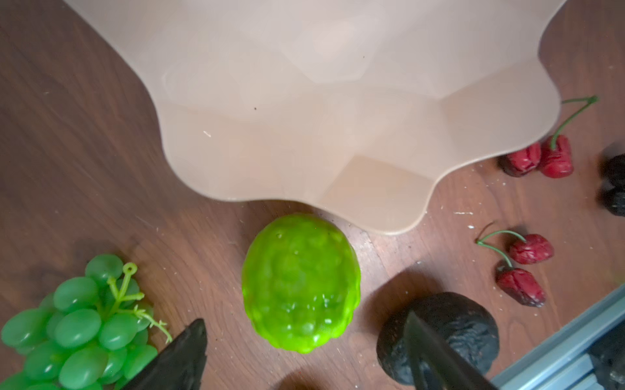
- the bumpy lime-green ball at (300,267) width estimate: 7 centimetres
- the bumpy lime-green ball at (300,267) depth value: 12 centimetres
